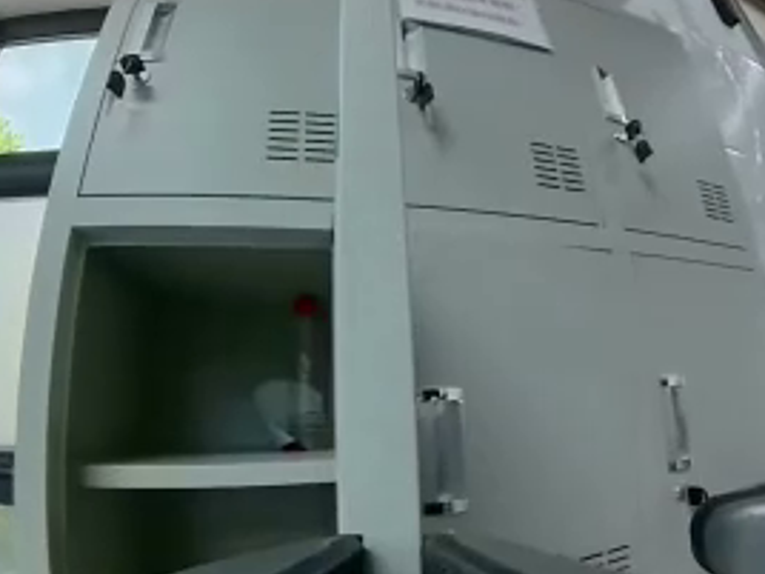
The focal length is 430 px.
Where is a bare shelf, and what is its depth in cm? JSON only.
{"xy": [209, 475], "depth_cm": 32.2}
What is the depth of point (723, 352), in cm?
46.8
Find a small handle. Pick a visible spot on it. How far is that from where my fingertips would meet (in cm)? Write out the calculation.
Where the fingertips would meet: at (409, 524), depth ≈ 11.0 cm
Small handle: at (438, 452), depth ≈ 35.5 cm
Ahead = object depth − fingertip depth = 35.5 − 11.0 = 24.5 cm
Right of the fingertips ≈ 4.1 cm
Down from the fingertips ≈ 5.4 cm
Distance = √(ahead² + right² + down²) = √(24.5² + 4.1² + 5.4²) = 25.4 cm
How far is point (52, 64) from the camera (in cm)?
114.9
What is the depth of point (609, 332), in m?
0.43
